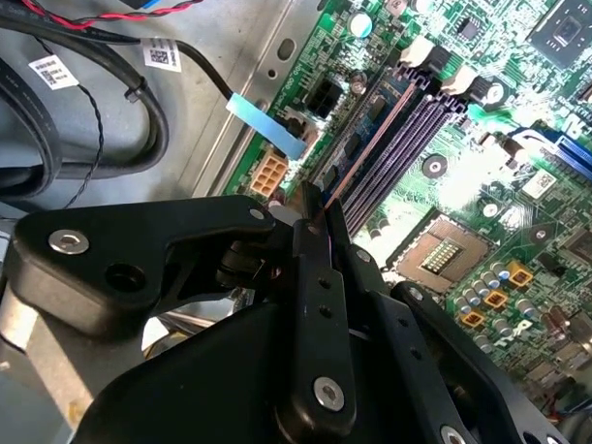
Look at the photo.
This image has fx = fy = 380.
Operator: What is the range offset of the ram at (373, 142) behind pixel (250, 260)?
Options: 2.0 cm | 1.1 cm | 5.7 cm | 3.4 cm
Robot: 5.7 cm
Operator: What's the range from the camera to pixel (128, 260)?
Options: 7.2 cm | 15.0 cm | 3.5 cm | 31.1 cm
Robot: 7.2 cm
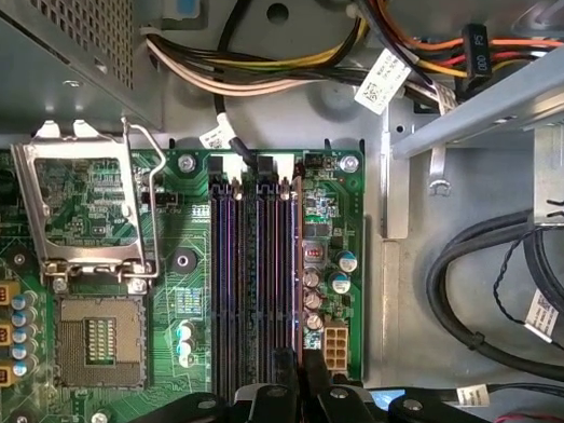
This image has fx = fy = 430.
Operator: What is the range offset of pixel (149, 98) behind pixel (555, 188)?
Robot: 2.9 cm
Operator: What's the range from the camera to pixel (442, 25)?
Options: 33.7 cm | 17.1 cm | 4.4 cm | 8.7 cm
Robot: 17.1 cm
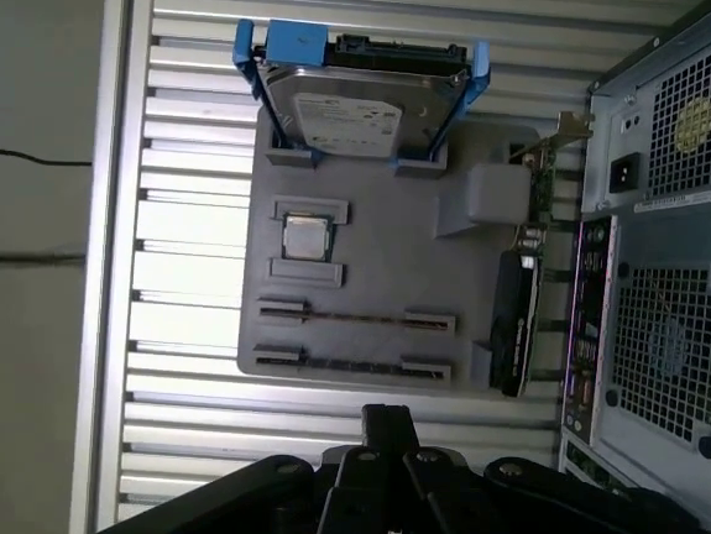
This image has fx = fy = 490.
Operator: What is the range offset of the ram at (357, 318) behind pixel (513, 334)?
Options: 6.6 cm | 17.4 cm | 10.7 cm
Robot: 6.6 cm
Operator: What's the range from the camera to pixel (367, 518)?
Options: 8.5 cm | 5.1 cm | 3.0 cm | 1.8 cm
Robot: 8.5 cm
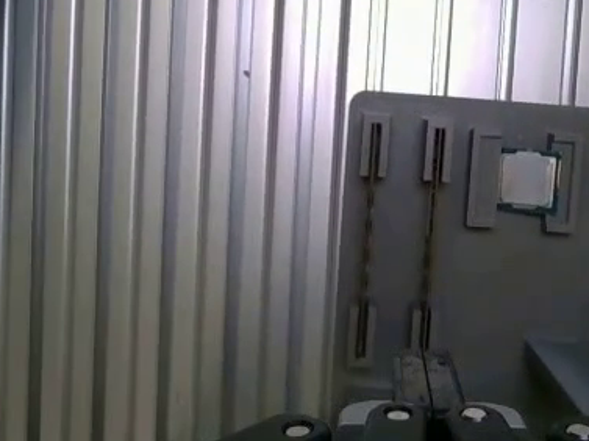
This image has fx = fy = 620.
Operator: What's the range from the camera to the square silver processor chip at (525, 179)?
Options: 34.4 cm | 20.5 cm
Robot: 34.4 cm
